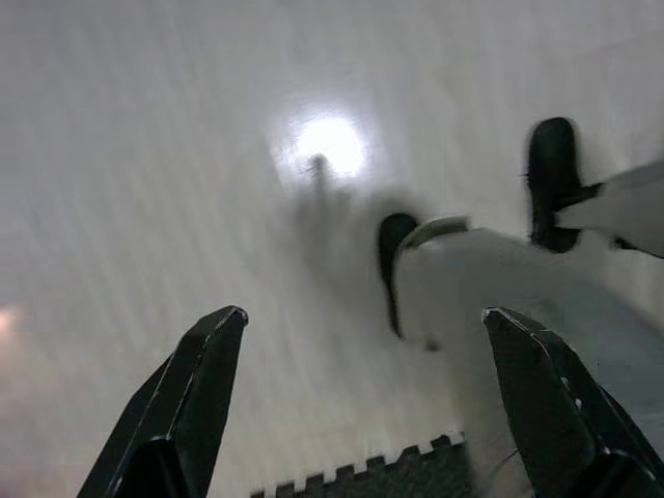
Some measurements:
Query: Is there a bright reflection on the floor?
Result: Yes, there is.
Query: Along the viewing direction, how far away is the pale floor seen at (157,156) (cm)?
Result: Looks like 62.9 centimetres.
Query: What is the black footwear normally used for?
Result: It is worn to cover and protect the feet.
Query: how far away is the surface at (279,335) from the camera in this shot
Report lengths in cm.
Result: I'd estimate 66.1 centimetres.
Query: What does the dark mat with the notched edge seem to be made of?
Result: Foam or rubber
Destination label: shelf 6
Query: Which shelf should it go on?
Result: Shelf 6
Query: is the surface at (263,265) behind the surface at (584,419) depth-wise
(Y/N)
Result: Y
